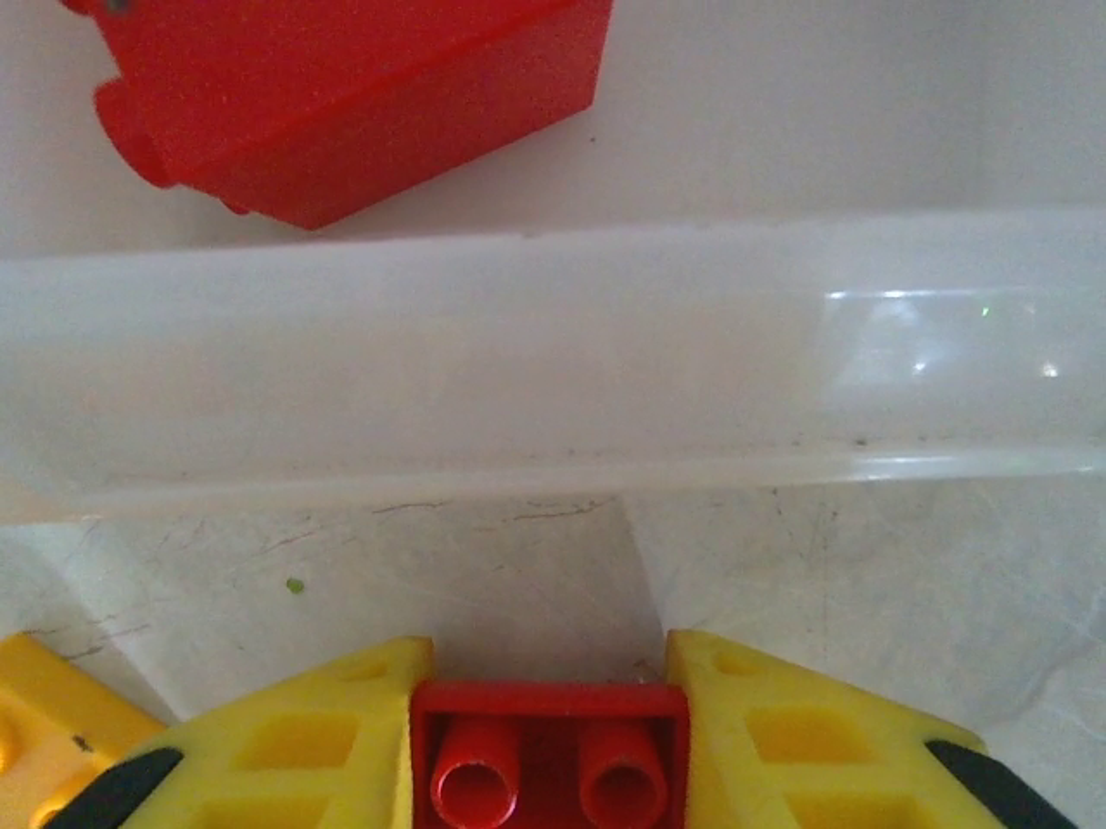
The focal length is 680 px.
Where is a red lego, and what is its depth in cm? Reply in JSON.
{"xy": [298, 111], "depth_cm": 5.3}
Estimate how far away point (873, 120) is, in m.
0.08
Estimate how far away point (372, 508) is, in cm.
9.2
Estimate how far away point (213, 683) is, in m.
0.10
